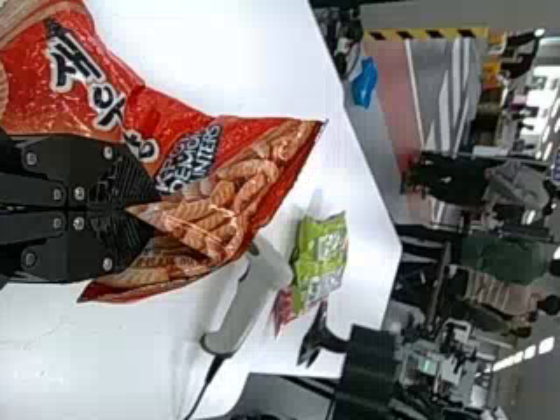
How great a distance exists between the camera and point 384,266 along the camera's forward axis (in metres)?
1.519

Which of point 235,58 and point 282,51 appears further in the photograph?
point 282,51

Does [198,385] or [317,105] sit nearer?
[198,385]

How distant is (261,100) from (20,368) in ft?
1.265

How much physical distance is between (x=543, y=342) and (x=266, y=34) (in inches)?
306.88

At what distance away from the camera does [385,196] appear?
4109 millimetres

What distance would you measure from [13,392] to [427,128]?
5.621 m

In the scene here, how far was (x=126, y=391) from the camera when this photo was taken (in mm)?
401

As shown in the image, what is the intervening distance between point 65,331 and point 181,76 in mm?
259

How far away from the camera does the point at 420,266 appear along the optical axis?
3575 mm

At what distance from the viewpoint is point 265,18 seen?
1.546 ft

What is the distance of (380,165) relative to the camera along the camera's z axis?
12.136ft

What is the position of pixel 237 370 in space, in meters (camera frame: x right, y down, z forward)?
(-0.070, 0.259, 0.613)

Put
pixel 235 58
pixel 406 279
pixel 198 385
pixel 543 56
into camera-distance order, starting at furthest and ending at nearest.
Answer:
pixel 543 56 > pixel 406 279 > pixel 198 385 > pixel 235 58

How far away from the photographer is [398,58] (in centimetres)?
350.6

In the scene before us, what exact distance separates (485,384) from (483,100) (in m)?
6.881

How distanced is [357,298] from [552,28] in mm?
1986

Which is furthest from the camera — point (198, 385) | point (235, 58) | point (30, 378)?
point (198, 385)

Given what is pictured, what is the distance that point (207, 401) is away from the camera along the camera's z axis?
554 millimetres

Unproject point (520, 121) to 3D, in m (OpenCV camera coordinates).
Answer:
(6.457, -2.380, 10.222)

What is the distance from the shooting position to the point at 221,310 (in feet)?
1.728

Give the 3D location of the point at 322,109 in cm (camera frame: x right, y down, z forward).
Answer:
(7.5, -17.6, 66.5)

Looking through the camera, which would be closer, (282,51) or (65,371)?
(65,371)
